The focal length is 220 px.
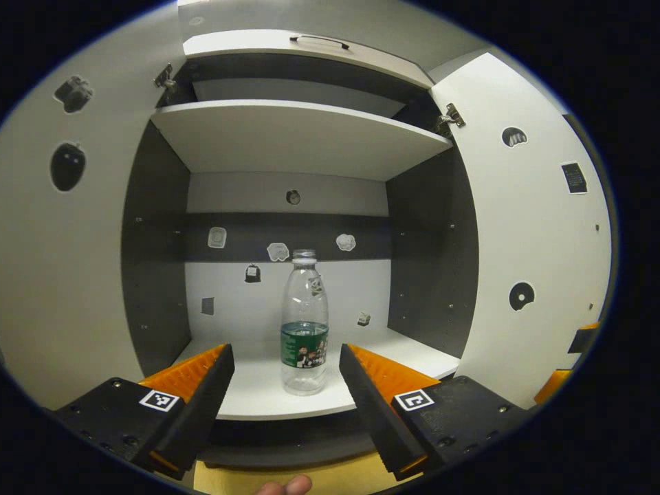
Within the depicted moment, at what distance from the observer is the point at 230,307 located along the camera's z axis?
418 millimetres

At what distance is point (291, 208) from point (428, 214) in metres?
0.296

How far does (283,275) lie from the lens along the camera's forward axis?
1.508 feet

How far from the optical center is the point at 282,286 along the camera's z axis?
45.8 centimetres

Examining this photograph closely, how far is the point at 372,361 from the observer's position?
11.8cm

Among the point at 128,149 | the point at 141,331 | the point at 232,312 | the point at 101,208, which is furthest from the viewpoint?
the point at 232,312

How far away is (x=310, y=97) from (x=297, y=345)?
0.526 meters

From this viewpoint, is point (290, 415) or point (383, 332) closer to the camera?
point (290, 415)

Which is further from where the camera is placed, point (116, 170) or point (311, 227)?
point (311, 227)

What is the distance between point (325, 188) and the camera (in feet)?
1.661

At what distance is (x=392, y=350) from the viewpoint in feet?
1.329

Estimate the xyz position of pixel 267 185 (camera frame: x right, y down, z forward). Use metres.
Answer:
(-0.135, -0.158, 0.461)

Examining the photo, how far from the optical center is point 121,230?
141 mm

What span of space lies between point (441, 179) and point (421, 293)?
26.5 centimetres

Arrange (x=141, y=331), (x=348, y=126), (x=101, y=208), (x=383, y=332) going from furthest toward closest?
(x=383, y=332) → (x=348, y=126) → (x=141, y=331) → (x=101, y=208)

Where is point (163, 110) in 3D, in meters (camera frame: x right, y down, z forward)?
(-0.207, -0.217, 0.173)

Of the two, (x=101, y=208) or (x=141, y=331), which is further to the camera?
(x=141, y=331)

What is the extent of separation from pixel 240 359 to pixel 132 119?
0.461 metres

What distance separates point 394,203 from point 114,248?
0.556 meters

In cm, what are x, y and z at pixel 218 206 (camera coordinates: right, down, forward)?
(-23.4, -10.2, 42.0)

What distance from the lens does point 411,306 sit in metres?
0.466

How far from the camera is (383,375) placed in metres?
0.100

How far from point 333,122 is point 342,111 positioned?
0.093ft
